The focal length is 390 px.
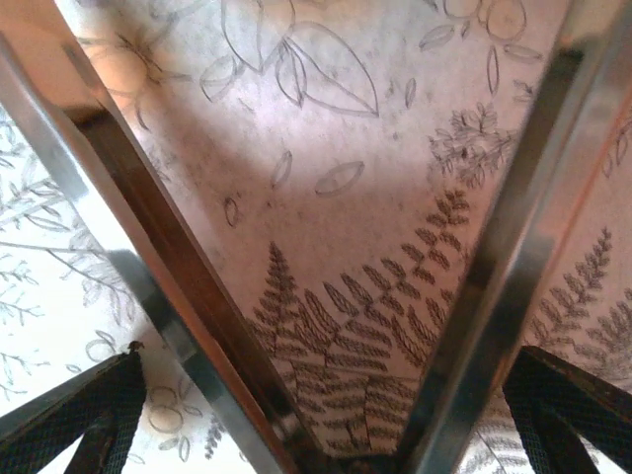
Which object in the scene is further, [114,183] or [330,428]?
[330,428]

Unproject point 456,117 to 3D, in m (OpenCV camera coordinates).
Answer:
(0.032, -0.028, 0.087)

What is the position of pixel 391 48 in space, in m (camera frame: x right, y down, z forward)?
(0.016, -0.042, 0.084)

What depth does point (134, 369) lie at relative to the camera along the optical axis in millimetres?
93

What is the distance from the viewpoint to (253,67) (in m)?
0.08

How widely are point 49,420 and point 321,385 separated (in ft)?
0.19

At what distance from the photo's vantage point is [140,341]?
0.314 feet

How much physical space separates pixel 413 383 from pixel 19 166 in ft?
0.35

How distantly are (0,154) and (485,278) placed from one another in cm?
11.5

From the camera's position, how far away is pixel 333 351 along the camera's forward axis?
97 millimetres

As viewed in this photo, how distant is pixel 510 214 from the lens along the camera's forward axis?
8.8 centimetres

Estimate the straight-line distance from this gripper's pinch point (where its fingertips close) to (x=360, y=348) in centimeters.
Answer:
1.0

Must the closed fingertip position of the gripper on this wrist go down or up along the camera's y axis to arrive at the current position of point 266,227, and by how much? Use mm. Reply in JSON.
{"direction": "up", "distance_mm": 35}

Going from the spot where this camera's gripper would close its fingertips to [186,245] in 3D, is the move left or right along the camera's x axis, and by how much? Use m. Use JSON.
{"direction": "left", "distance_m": 0.032}

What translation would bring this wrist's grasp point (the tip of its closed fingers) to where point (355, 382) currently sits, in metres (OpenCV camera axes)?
(0.008, 0.005, 0.003)

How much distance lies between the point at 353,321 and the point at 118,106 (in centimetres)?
7.4

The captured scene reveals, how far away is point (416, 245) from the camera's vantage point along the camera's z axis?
92mm

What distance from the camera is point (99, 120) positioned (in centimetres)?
8.0

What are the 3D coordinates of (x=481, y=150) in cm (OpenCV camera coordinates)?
(3.8, -2.1, 8.8)

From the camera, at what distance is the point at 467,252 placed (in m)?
0.09

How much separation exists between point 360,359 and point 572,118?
0.07 metres

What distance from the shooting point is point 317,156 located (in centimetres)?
8.8

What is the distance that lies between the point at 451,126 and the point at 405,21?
0.082ft

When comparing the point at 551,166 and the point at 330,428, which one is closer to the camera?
the point at 551,166
